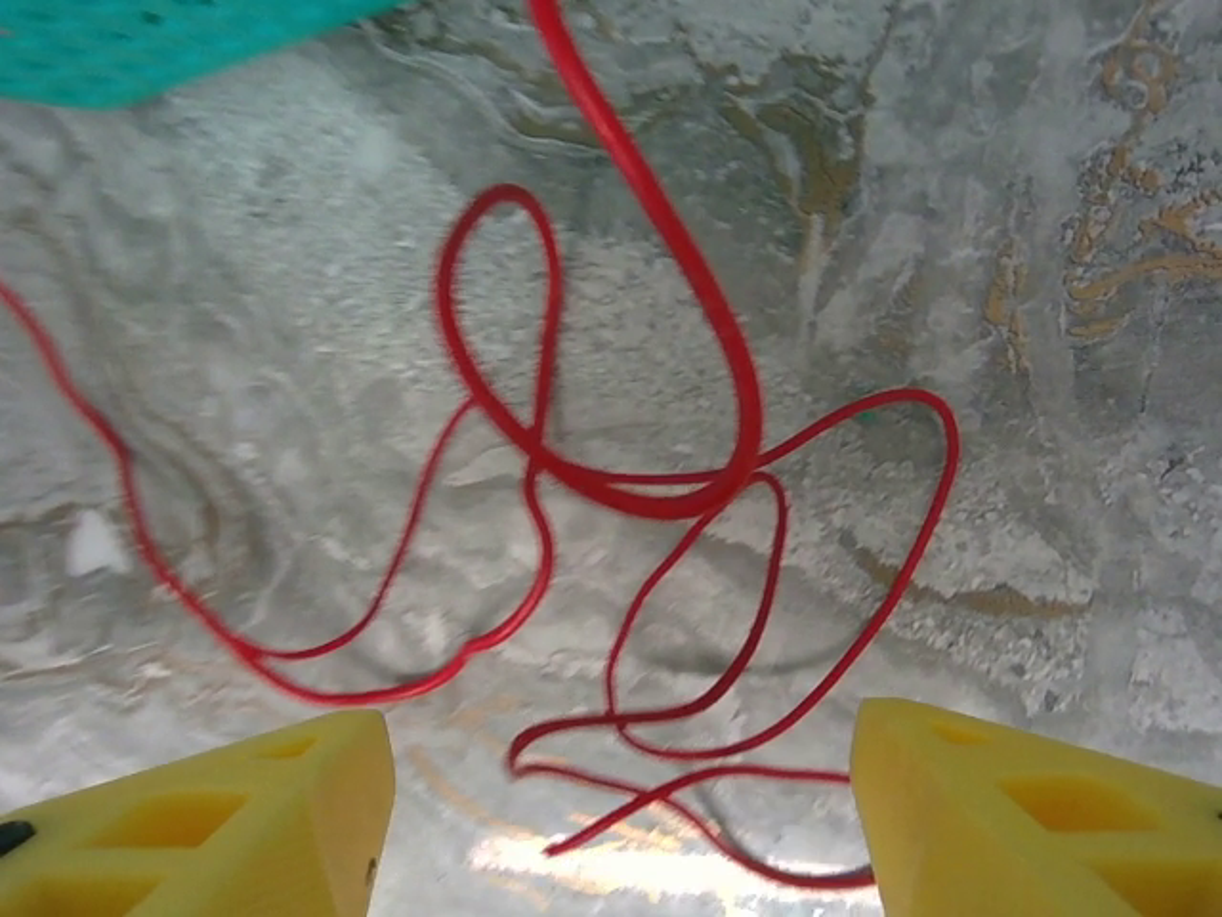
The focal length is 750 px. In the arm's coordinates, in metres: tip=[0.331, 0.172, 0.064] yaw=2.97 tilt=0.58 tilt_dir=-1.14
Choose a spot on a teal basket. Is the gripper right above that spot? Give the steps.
Teal basket: at (69, 52)
Where the gripper would land: (714, 651)
Offset right in the image ≈ -0.116 m
Offset up in the image ≈ 0.118 m
Image right, in the arm's axes = (cos(yaw), sin(yaw)) = (cos(2.97), sin(2.97)) = (-0.985, 0.171)
Image up, in the arm's axes = (-sin(yaw), cos(yaw)) = (-0.171, -0.985)
Move = offset right * image right + offset up * image up = -0.116 * (-0.985, 0.171) + 0.118 * (-0.171, -0.985) = (0.094, -0.136) m
New position = tip + move = (0.331, 0.172) + (0.094, -0.136) = (0.425, 0.036) m
Distance to move = sqrt(0.094^2 + (-0.136)^2) = 0.165 m
Lined up (within 0.02 m)? 0.165 >= 0.02, so no
